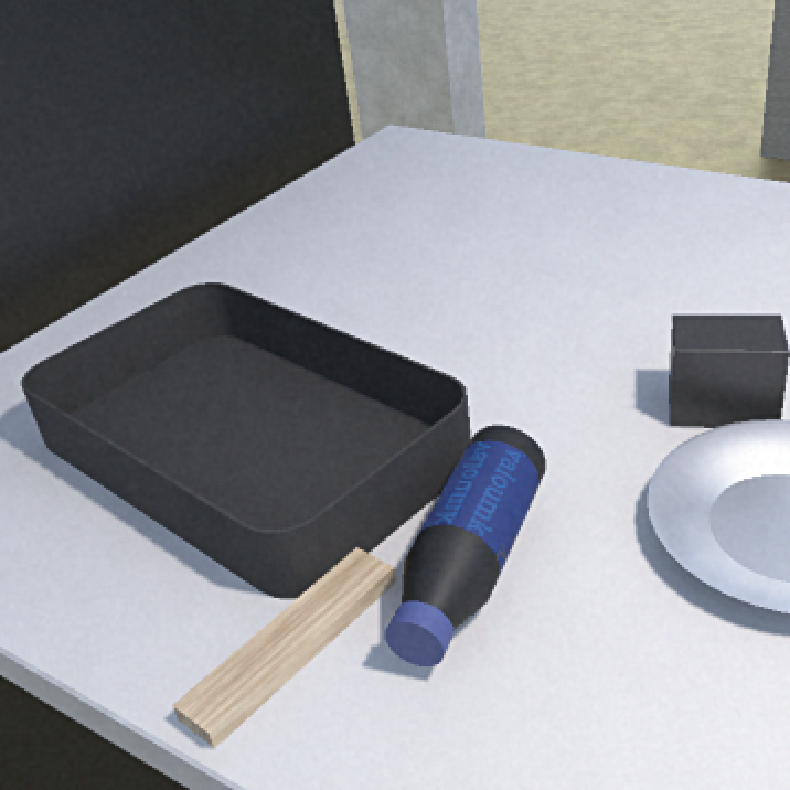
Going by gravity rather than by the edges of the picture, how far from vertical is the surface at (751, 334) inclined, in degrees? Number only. 90
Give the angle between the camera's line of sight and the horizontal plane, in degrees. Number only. 34
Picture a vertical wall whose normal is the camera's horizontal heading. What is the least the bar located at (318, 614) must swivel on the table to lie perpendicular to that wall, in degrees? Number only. 47
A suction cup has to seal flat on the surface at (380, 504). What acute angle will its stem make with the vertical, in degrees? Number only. 90
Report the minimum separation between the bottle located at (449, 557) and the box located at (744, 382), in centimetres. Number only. 9.9
